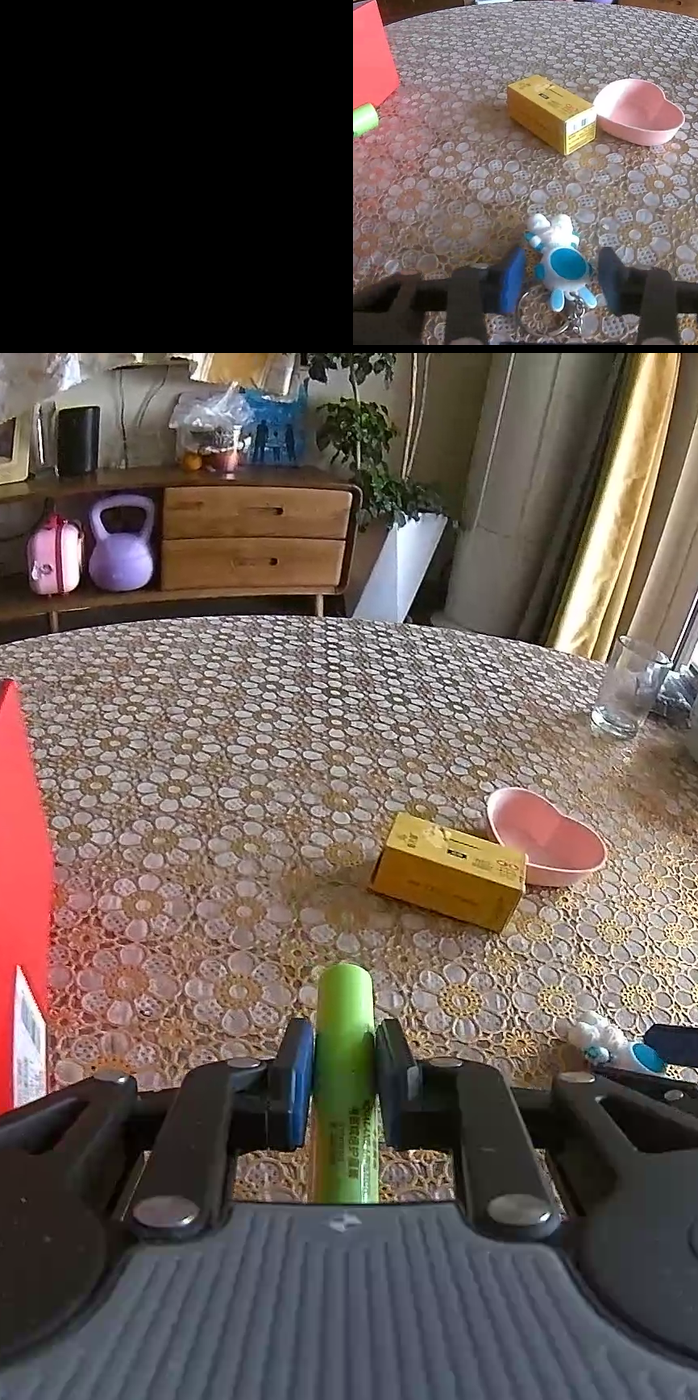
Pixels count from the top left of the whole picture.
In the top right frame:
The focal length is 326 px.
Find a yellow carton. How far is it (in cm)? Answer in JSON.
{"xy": [551, 113], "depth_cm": 22.1}
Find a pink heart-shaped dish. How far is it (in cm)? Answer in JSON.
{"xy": [638, 117], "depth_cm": 26.3}
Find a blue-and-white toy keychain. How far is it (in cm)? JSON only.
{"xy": [564, 259], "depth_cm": 14.2}
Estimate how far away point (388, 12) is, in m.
1.68
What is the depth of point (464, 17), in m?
0.50
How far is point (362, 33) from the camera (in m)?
0.25
